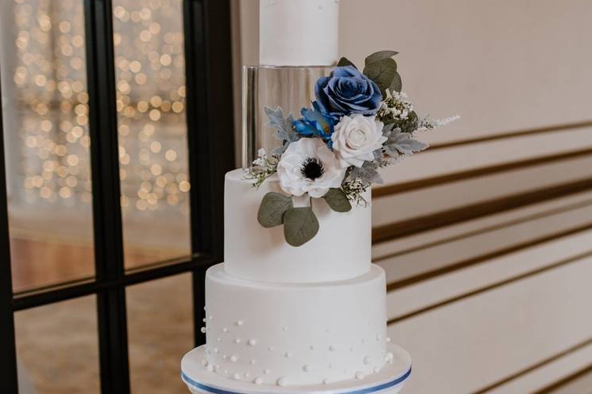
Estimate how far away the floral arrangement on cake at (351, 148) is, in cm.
208.1
